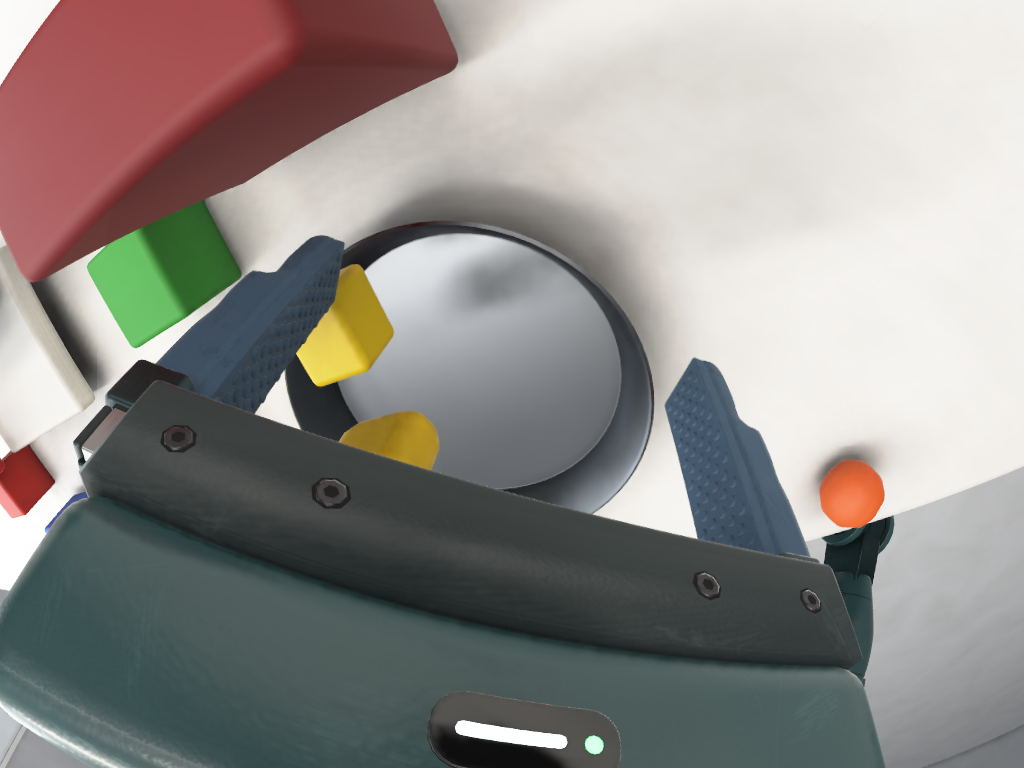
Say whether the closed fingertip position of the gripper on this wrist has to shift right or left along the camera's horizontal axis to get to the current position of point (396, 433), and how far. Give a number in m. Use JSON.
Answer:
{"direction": "left", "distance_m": 0.038}

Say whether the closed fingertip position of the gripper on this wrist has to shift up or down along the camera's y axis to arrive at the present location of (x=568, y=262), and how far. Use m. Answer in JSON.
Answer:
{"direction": "up", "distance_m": 0.031}

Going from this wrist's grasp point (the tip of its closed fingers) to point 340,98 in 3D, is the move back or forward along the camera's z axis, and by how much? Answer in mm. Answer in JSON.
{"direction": "back", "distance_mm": 19}

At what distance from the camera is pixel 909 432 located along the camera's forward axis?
0.854ft

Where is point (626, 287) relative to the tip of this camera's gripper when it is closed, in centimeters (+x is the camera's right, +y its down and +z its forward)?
(5.3, -2.9, 9.1)

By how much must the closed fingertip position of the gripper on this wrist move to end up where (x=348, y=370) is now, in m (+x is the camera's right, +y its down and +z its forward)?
(-0.053, 0.012, 0.010)

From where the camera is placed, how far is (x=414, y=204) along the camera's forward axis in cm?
23.5

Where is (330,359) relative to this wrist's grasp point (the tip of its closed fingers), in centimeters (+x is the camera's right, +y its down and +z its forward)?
(-5.9, 0.9, 0.9)

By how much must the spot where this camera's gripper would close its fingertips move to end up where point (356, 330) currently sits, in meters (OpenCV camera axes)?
(-0.049, 0.000, 0.007)

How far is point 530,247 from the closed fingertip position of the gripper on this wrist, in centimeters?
8.6

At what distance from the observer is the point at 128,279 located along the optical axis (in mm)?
211

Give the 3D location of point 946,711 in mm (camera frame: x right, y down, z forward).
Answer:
(2744, 2068, 2063)

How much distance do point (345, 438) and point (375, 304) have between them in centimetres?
4.7

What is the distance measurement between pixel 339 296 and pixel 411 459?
5.5cm

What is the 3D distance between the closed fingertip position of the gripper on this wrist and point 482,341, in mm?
113

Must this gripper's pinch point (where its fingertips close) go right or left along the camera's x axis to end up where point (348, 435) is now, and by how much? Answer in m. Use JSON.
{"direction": "left", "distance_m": 0.057}

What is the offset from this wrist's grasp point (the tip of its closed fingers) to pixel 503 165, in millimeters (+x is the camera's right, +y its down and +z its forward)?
(-5, -80, 69)

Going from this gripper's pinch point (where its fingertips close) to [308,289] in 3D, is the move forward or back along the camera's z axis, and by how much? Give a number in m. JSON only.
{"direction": "back", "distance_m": 0.033}

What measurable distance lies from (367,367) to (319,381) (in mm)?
19

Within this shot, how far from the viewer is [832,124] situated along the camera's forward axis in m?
0.186
